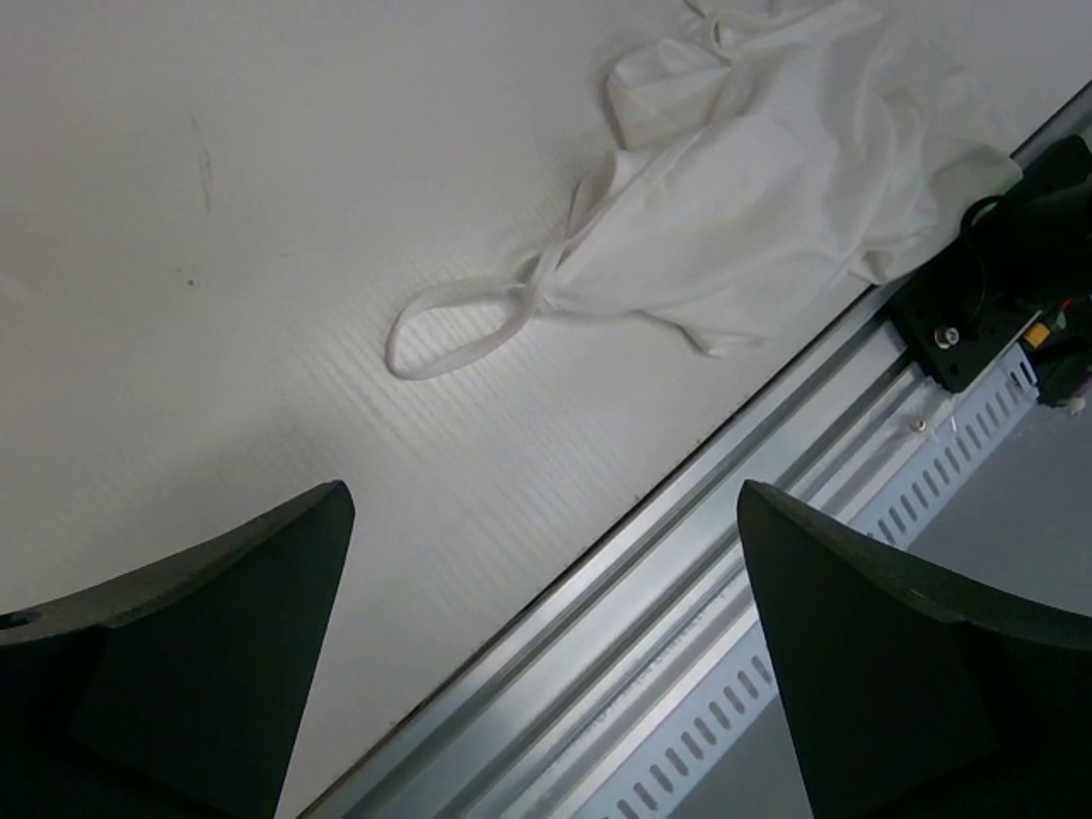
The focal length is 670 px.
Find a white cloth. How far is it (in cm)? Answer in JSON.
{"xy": [806, 149], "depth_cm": 32.9}
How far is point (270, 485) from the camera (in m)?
0.280
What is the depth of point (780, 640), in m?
0.125
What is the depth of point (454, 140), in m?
0.309
